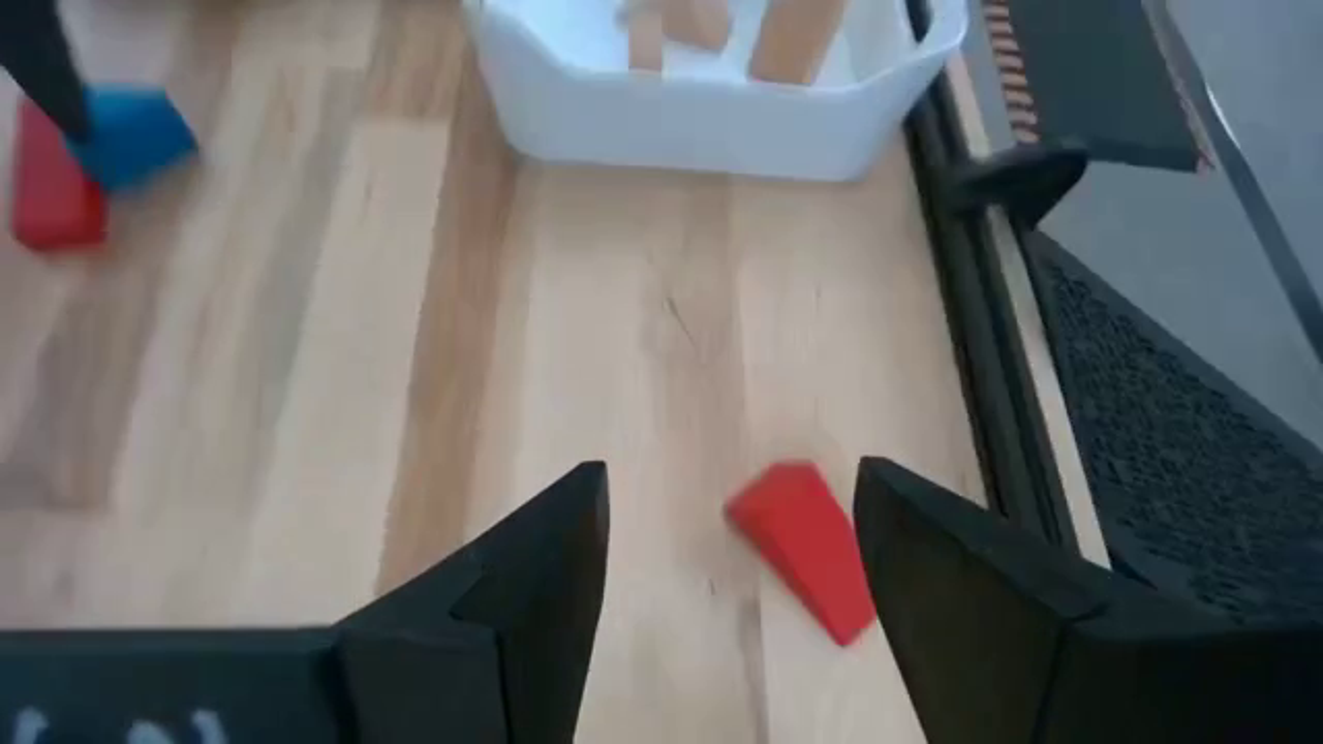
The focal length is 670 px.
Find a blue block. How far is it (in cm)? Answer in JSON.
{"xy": [145, 141], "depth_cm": 26.4}
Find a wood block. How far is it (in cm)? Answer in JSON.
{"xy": [801, 52], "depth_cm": 30.7}
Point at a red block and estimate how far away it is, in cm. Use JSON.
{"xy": [782, 509], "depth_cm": 23.1}
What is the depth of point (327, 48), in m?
0.317
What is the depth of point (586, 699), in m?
0.214
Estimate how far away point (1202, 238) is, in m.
1.544
